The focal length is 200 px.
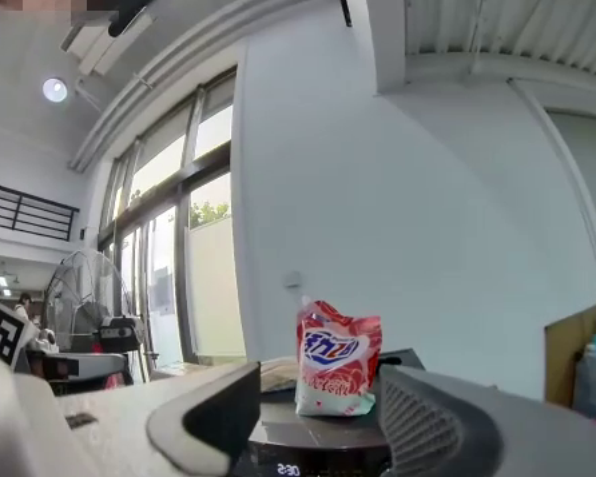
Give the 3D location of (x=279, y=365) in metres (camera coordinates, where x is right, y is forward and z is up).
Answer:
(-0.064, 0.539, -0.378)

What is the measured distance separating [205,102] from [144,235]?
210.0 cm

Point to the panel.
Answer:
(308, 469)

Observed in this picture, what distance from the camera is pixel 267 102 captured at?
1632 mm

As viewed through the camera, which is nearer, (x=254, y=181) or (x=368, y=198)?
(x=368, y=198)

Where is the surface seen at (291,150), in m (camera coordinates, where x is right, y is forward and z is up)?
(-0.050, 1.389, 0.615)

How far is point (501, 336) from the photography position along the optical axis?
2.196 feet

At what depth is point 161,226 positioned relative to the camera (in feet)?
7.755

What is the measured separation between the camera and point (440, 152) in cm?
103.5

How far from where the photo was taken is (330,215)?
116.9 cm

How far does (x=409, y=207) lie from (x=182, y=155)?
267.2 centimetres

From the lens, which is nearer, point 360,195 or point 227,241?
point 360,195

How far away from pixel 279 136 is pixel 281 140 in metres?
0.045

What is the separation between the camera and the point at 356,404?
1.008ft

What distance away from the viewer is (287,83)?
1.619 metres

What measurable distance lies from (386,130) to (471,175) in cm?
60.0

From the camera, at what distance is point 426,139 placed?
1.084 metres

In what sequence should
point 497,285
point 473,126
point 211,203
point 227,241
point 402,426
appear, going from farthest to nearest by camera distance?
point 211,203 → point 227,241 → point 473,126 → point 497,285 → point 402,426
